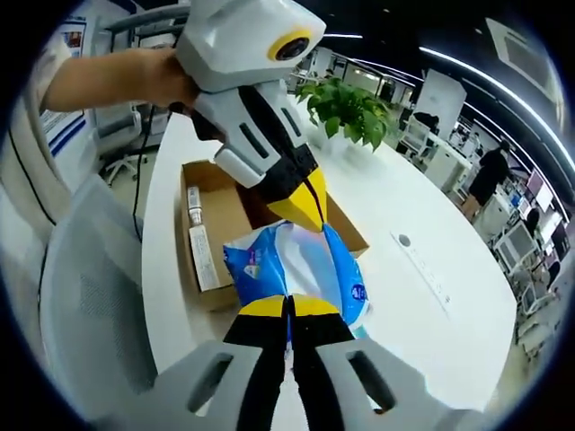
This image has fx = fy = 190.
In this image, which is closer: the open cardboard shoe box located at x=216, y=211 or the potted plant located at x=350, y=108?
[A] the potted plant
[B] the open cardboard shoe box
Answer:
B
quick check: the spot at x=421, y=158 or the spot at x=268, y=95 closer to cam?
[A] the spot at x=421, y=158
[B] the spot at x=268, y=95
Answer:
B
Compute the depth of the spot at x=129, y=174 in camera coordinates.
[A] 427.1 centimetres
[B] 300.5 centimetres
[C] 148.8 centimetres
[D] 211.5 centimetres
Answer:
C
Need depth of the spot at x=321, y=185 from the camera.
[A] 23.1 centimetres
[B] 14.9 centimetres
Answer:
B
